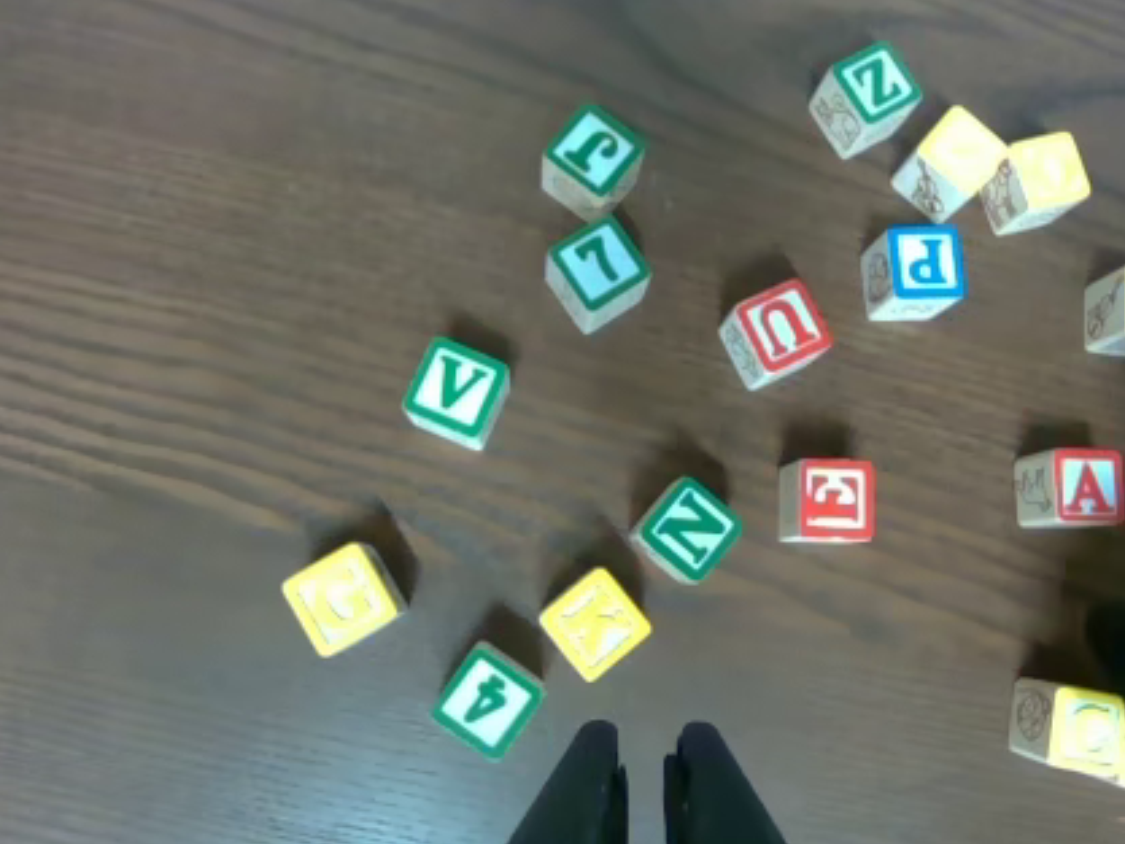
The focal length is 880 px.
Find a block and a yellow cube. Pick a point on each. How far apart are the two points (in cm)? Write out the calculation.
Block: pixel (864, 98), depth ≈ 35.7 cm
Yellow cube: pixel (594, 624), depth ≈ 31.5 cm
Gap across the image ≈ 23.3 cm
Depth gap = 35.7 - 31.5 = 4.2 cm
Total distance = √(gap across the image² + depth gap²) = √(23.3² + 4.2²) = 23.7 cm
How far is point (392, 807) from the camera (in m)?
0.326
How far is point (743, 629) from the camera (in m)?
0.352
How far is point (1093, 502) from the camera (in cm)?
34.5
